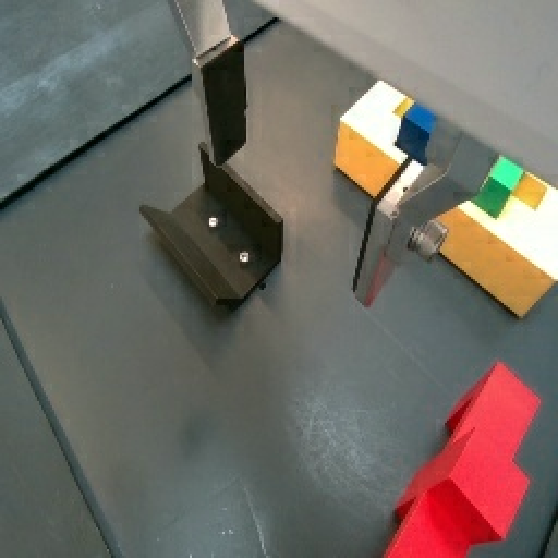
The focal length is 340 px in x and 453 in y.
What's the camera depth reading for the surface at (290,73)? Tell me briefly.
Maybe 49.9 cm.
I'd like to know which is nearer the camera: the dark fixture seen at (214,236) or the surface at (229,537). Tell me briefly.
The surface at (229,537), it seems.
farther from camera: the surface at (297,517) or the surface at (508,445)? Tell me briefly.
The surface at (297,517).
For this photo, is the surface at (35,487) or the surface at (116,365) closer to the camera? Tell me briefly.
Going with the surface at (35,487).
How far is the surface at (417,458) from me, looking through this camera? Tell me briefly.
I'd estimate 27.6 cm.
